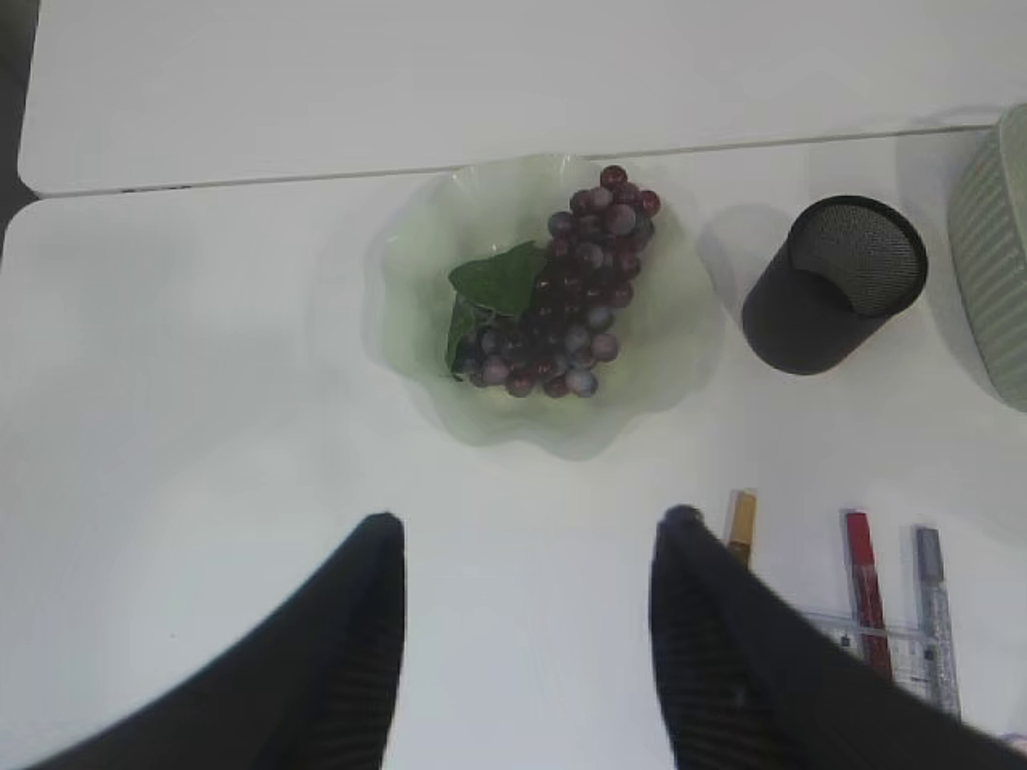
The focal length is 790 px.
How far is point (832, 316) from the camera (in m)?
0.469
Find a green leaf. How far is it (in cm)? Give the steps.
Position in the image: (498, 281)
Opposite edges: (466, 298), (540, 272)
Span in pixels = √((540 - 466)² + (298 - 272)²) = 78 px
Real span ≈ 5.1 cm
Distance = focal length · real span / span in pixels = 790 · 5.1 / 78 = 51.7 cm
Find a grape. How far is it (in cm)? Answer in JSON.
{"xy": [583, 384], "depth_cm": 51.8}
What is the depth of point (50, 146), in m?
0.616
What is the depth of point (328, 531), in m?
0.514
